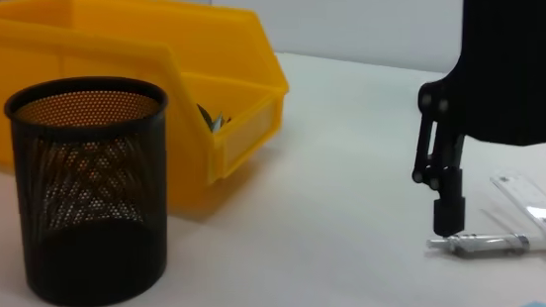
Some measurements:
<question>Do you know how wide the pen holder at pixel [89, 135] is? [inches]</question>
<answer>roughly 2.9 inches</answer>
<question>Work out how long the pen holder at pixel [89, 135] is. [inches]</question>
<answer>roughly 5.0 inches</answer>
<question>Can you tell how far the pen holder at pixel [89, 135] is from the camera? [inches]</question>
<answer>roughly 11.3 inches</answer>
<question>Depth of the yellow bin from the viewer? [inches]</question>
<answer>roughly 20.1 inches</answer>
